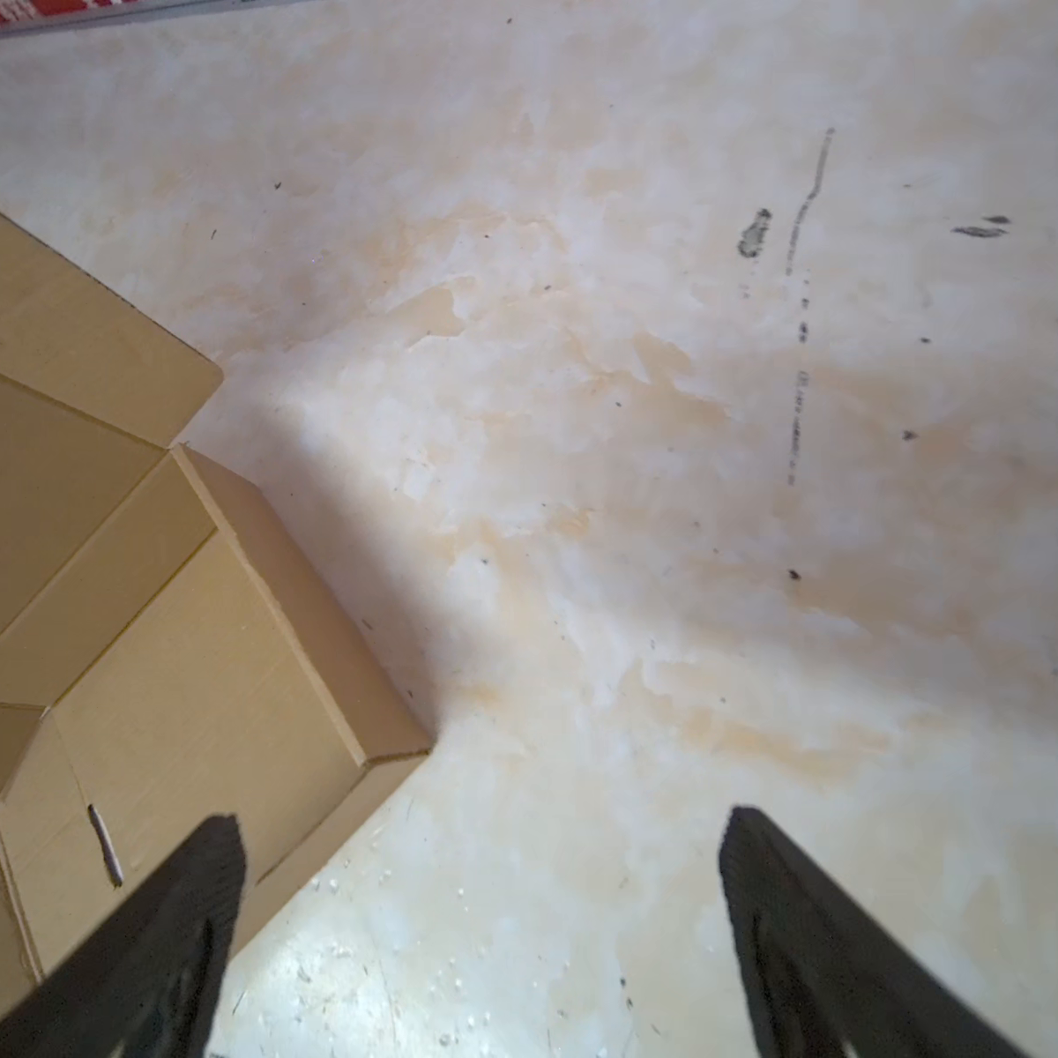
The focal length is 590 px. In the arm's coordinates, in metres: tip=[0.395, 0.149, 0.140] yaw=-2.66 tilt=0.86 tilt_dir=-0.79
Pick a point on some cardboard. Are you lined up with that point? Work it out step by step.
Cardboard: at (207, 718)
Going straight down, the gripper lands at: (583, 791)
Offset right in the image: about -0.169 m
Offset up in the image: about 0.025 m
Image right, in the arm's axes = (cos(yaw), sin(yaw)) = (cos(-2.66), sin(-2.66)) = (-0.886, -0.463)
Image up, in the arm's axes = (-sin(yaw), cos(yaw)) = (0.463, -0.886)
Move = offset right * image right + offset up * image up = -0.169 * (-0.886, -0.463) + 0.025 * (0.463, -0.886) = (0.161, 0.056) m
New position = tip + move = (0.395, 0.149) + (0.161, 0.056) = (0.556, 0.205) m
Length of the move = sqrt(0.161^2 + 0.056^2) = 0.170 m
Lined up (within 0.02 m)? 0.170 >= 0.02, so no
